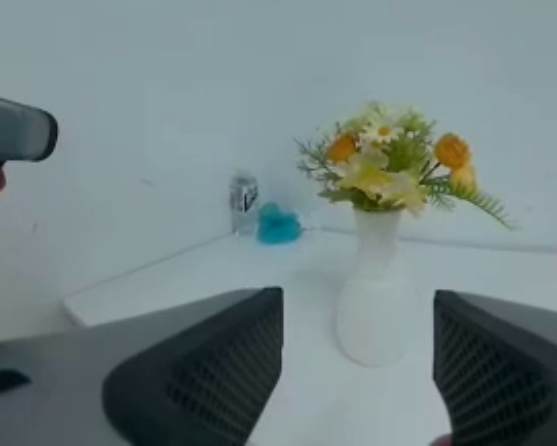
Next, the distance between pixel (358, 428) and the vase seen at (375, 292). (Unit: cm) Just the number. 14.3
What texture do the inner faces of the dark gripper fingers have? A grid-like, ridged texture.
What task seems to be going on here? The open gripper seems to be reaching toward the white vase, perhaps to grasp it.
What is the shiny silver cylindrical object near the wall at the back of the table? It looks like a drink can.
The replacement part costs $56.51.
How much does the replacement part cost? $56.51
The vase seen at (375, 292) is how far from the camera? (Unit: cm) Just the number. 34.8
